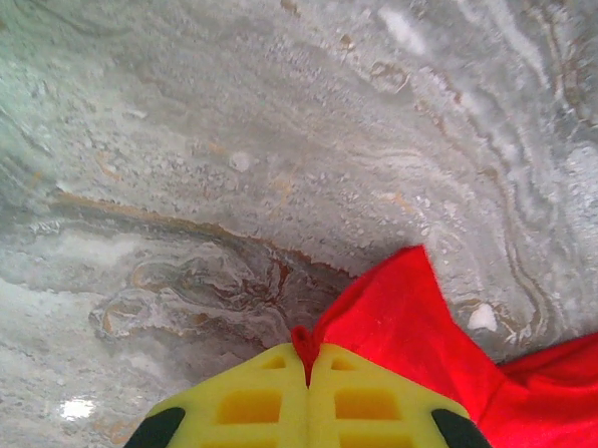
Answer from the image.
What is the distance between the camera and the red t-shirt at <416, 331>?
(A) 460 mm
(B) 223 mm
B

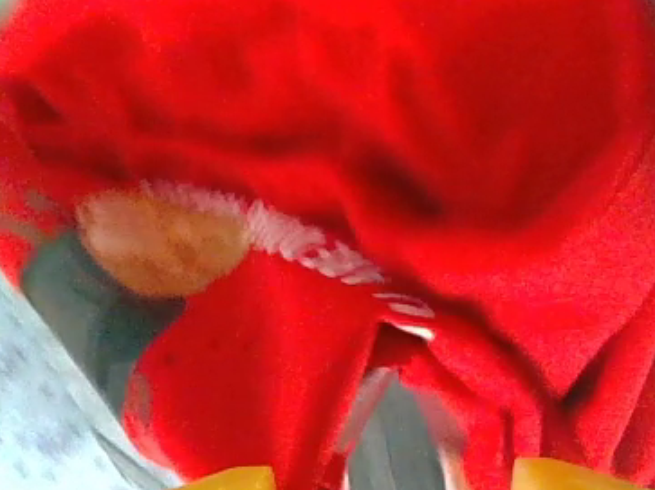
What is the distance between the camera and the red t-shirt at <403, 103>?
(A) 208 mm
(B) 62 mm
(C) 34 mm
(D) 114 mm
D

